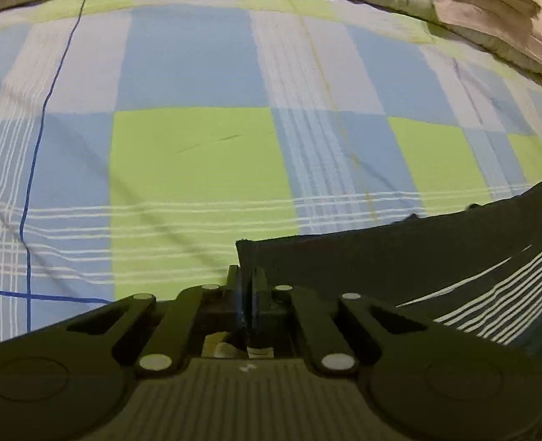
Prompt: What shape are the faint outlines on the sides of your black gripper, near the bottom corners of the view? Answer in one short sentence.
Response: They are oval.

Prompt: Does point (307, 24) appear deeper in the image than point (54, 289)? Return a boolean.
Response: true

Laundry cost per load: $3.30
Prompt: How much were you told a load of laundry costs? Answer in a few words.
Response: $3.30 per load

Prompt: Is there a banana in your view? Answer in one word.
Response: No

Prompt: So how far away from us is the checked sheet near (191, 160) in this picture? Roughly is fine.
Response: 23 cm

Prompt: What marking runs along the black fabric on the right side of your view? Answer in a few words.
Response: White stripes

